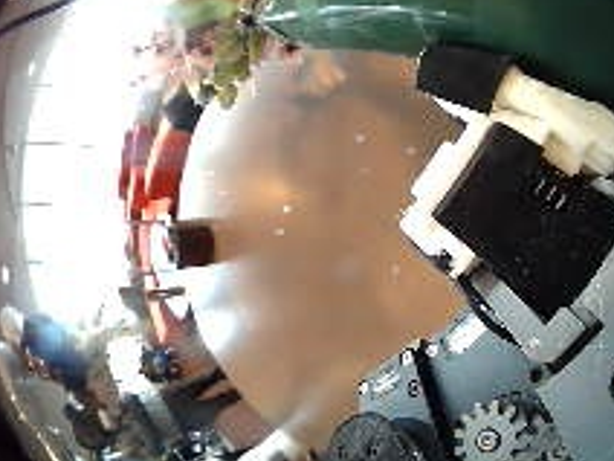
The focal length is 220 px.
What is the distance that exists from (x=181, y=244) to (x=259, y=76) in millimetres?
383

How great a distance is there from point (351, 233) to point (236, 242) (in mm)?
263

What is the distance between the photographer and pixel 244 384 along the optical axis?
0.506 meters

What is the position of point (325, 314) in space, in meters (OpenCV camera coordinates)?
(0.024, 0.122, 0.309)

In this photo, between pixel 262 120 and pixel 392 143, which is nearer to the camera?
pixel 392 143

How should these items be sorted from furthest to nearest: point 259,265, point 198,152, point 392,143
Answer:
point 198,152, point 259,265, point 392,143

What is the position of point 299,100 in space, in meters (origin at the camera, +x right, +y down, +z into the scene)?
(-0.017, -0.202, 0.309)

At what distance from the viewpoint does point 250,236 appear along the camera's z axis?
1.334 ft

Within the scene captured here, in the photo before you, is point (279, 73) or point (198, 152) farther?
point (198, 152)

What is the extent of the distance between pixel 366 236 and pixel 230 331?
16.84 inches

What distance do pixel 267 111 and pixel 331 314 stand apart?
35.0cm

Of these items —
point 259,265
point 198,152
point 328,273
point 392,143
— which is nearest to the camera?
point 392,143

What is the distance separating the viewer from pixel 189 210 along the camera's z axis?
593 mm

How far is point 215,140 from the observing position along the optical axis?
48.0 centimetres

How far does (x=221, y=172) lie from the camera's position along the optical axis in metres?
0.465

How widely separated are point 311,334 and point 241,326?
203 millimetres

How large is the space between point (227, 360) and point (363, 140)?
623 mm

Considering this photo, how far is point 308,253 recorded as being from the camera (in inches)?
12.56

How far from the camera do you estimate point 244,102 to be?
1.321 feet

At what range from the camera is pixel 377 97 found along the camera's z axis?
22.7 centimetres

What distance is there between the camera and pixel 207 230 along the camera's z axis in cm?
51.0

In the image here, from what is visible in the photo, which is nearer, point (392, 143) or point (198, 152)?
point (392, 143)

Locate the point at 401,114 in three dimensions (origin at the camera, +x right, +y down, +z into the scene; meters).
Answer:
(0.104, -0.132, 0.212)
